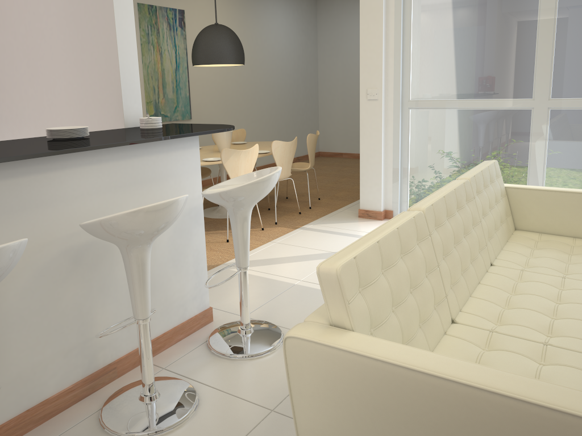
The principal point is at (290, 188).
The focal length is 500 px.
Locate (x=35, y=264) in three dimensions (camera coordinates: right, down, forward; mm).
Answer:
(-1100, 330, 2167)

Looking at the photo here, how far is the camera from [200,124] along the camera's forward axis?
3.40 metres

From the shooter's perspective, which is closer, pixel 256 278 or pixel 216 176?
pixel 256 278

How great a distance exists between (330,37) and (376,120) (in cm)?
519

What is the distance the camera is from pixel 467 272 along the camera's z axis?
95.3 inches

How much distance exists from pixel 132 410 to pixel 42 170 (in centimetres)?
113

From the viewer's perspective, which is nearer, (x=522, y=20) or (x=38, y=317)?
(x=38, y=317)

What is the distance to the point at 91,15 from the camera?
3.24 m

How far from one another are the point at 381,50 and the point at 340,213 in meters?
1.85

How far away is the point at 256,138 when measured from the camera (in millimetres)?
8649

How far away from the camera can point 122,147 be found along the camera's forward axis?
98.4 inches

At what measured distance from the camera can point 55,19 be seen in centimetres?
345

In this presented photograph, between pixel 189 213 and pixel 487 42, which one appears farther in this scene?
pixel 487 42

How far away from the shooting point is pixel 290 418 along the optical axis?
223 centimetres

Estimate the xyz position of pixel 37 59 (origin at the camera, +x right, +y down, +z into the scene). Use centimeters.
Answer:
(-183, -93, 364)

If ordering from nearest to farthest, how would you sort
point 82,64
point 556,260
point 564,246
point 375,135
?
point 556,260
point 564,246
point 82,64
point 375,135

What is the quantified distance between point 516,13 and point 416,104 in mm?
1203

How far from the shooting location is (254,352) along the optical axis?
2.75 m

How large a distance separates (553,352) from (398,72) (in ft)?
12.2

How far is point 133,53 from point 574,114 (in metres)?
3.71

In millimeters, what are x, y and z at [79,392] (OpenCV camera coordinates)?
(-1005, 971, 2395)

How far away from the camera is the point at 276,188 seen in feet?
24.2

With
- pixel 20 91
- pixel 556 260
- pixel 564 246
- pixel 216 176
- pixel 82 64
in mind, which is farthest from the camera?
pixel 216 176
